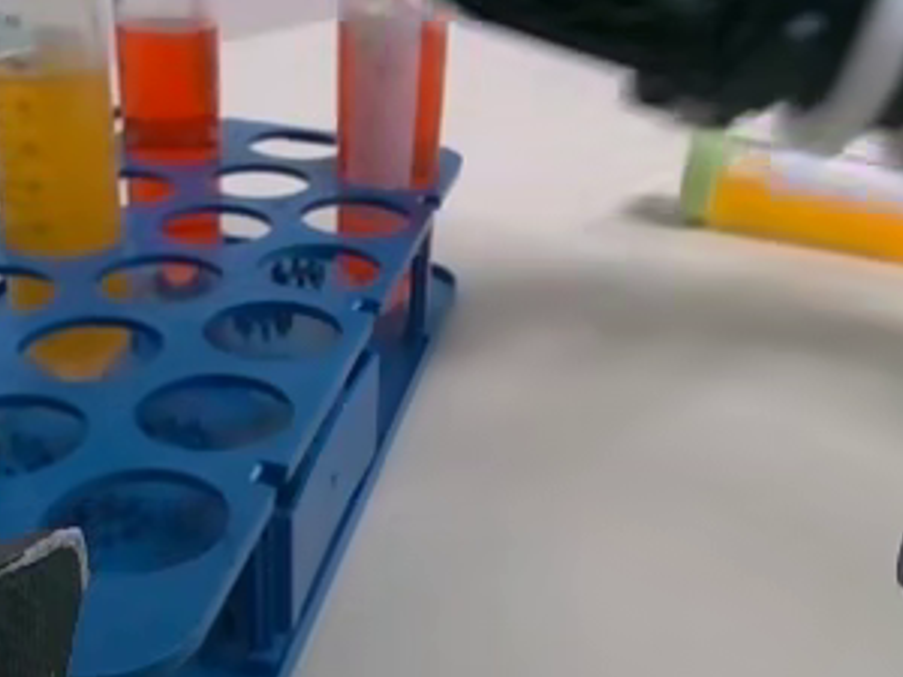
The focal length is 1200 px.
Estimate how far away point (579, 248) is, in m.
0.417
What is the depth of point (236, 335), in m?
0.260
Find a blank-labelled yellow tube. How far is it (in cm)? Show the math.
Location: (844, 206)
Endpoints: (844, 251), (861, 163)
Size in pixels = √((861 − 844)² + (251 − 163)²) = 90 px
Actual size ≈ 3.2 cm
Distance = focal length × actual size ÷ size in pixels = 1200 × 3.2 ÷ 90 = 42.7 cm
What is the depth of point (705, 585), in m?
0.250
